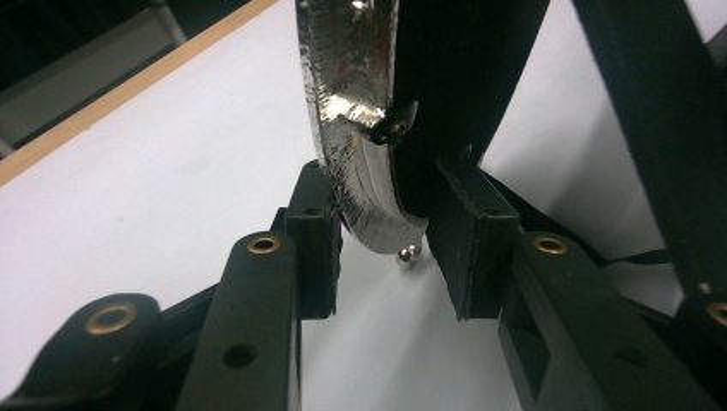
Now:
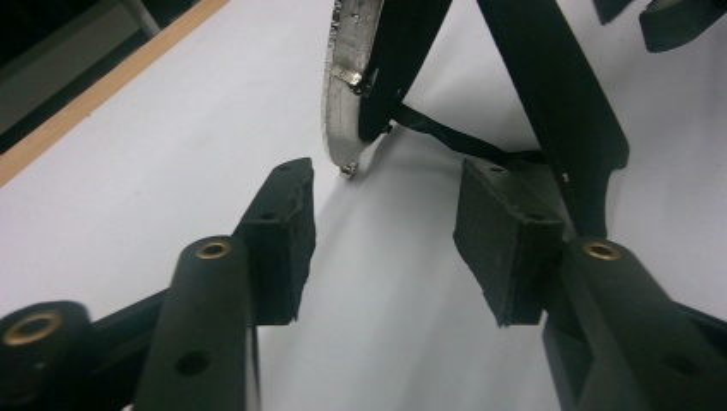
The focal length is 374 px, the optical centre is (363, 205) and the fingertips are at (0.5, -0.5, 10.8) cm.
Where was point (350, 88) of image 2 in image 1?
[365, 133]
